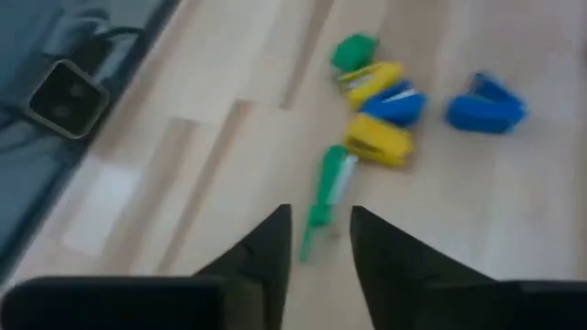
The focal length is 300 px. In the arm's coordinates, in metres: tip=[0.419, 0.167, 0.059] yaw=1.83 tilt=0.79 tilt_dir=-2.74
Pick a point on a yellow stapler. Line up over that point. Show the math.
Yellow stapler: pixel (378, 141)
Where the gripper would land: (330, 247)
Gap right in the image ~ 0.032 m
Gap up in the image ~ 0.057 m
Image right, in the arm's axes = (cos(yaw), sin(yaw)) = (cos(1.83), sin(1.83)) = (-0.256, 0.967)
Image up, in the arm's axes = (-sin(yaw), cos(yaw)) = (-0.967, -0.256)
Move = gap right * image right + gap up * image up = 0.032 * (-0.256, 0.967) + 0.057 * (-0.967, -0.256) = (-0.063, 0.016) m
Target = tip + move = (0.419, 0.167) + (-0.063, 0.016) = (0.356, 0.183) m
Distance to move = sqrt((-0.063)**2 + 0.016**2) = 0.065 m
Lined up before moving (within 0.02 m)? 0.065 >= 0.02, so no
